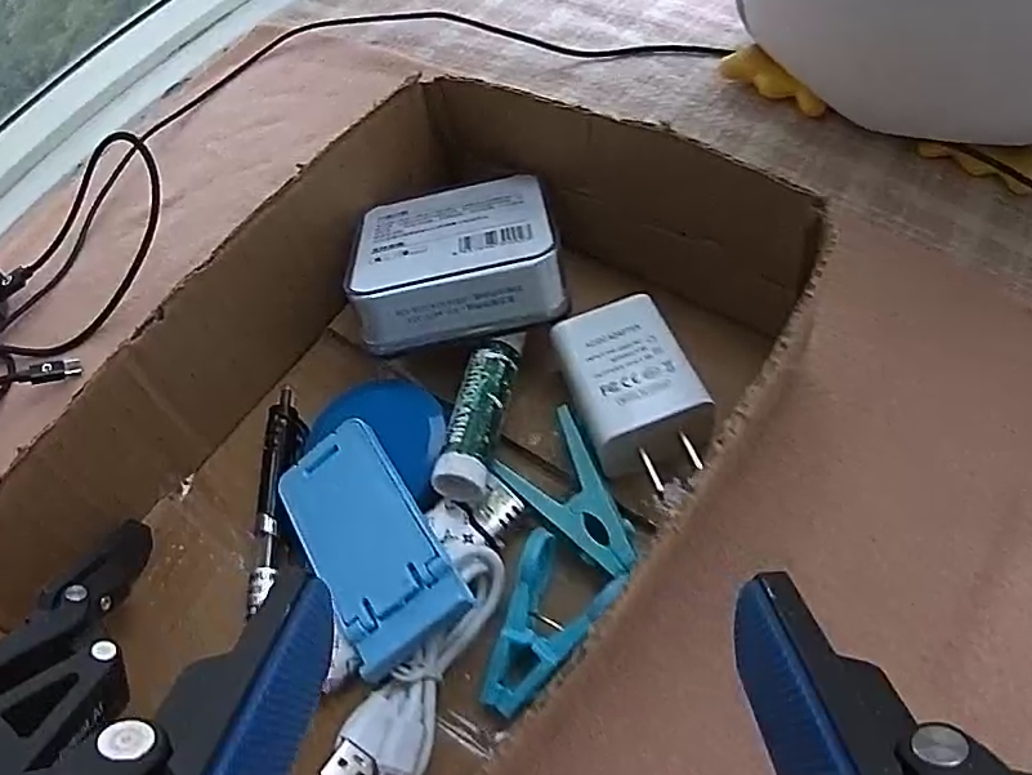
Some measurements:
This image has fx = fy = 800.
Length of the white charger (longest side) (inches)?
The object referred to as the white charger is roughly 2.0 inches long.

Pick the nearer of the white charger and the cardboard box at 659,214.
Depth-wise, of the white charger and the cardboard box at 659,214, the nearer is the white charger.

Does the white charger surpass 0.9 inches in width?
Yes

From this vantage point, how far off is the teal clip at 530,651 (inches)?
The distance between the lens and the teal clip at 530,651 is 8.2 inches.

